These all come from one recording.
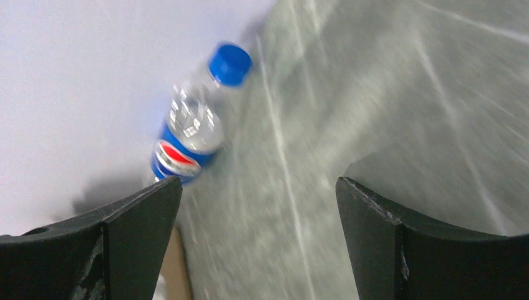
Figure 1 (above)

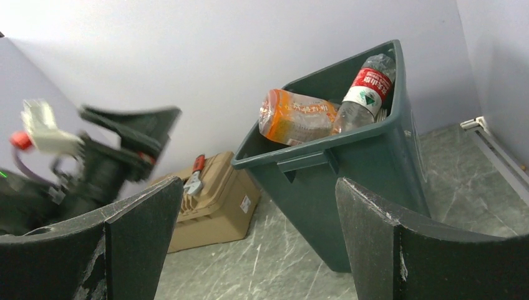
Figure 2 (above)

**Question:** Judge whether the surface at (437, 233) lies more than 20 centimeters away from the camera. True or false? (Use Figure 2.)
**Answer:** False

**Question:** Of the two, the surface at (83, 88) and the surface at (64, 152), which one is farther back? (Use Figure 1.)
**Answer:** surface at (64, 152)

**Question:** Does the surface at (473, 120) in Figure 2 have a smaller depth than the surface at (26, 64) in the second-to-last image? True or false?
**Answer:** False

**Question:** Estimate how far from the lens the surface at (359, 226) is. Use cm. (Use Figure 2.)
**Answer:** 11.1

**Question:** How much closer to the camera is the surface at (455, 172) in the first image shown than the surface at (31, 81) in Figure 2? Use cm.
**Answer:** 80.1

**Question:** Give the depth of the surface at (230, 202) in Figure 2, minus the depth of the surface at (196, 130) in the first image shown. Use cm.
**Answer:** 56.1

